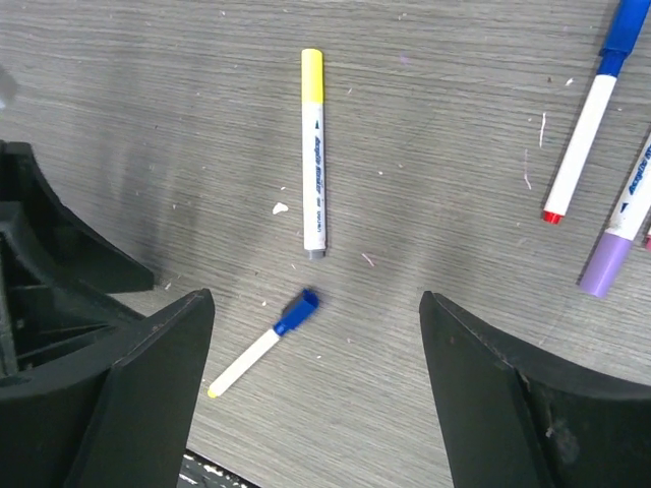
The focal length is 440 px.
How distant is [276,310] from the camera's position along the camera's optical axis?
11.18 inches

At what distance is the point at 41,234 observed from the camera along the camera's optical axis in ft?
0.85

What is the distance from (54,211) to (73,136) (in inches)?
4.17

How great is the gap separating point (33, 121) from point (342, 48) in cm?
26.4

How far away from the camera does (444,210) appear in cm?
24.1

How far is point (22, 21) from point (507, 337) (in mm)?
423

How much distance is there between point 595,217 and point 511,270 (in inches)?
1.85

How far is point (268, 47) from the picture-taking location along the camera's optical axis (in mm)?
271

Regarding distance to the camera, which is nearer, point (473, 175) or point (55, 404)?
point (55, 404)

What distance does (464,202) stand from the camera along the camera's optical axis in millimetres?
237

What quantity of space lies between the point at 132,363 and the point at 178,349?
1.09 inches

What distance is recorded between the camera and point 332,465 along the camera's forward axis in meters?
0.28

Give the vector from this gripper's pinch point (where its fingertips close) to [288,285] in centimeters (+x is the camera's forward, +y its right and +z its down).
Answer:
(13.0, -1.9, 0.6)

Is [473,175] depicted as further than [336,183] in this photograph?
No

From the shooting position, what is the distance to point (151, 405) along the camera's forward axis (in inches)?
3.83

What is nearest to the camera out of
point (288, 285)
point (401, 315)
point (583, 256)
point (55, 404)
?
point (55, 404)

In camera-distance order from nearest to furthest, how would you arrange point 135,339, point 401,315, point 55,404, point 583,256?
1. point 55,404
2. point 135,339
3. point 583,256
4. point 401,315

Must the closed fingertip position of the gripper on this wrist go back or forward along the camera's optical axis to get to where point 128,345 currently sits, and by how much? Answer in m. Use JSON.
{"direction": "back", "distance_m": 0.055}

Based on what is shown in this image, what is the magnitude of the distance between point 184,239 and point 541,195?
0.22 metres

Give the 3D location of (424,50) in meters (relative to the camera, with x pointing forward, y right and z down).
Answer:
(0.238, 0.054, -0.105)

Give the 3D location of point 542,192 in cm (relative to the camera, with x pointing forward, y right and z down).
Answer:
(22.3, 11.0, -2.6)

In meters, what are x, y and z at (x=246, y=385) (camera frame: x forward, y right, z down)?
(0.297, -0.053, 0.096)

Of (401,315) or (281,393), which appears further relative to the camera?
(281,393)

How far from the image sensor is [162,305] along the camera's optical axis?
31.7cm

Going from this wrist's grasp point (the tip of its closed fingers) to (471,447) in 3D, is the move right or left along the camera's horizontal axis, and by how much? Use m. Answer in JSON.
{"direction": "right", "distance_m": 0.038}

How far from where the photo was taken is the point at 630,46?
19.6cm

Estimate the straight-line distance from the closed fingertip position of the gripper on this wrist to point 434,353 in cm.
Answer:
4.3
